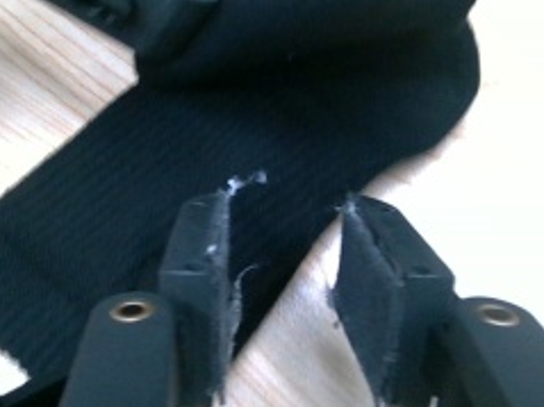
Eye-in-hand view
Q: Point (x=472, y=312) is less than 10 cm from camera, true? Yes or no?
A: Yes
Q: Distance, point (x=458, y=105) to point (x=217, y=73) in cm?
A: 6.9
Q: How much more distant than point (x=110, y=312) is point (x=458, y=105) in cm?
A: 7.7
